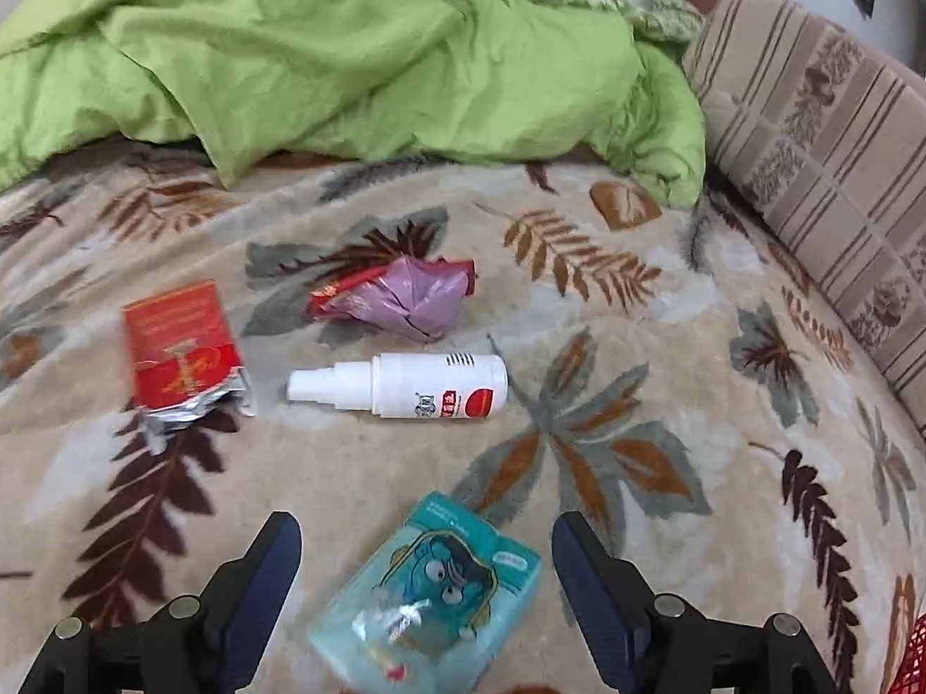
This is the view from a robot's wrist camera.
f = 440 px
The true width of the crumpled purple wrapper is 3.6 cm.
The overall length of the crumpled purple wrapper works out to 7.7 cm.
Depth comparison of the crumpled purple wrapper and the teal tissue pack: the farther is the crumpled purple wrapper.
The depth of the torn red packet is 17.8 cm.
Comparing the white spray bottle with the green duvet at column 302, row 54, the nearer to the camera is the white spray bottle.
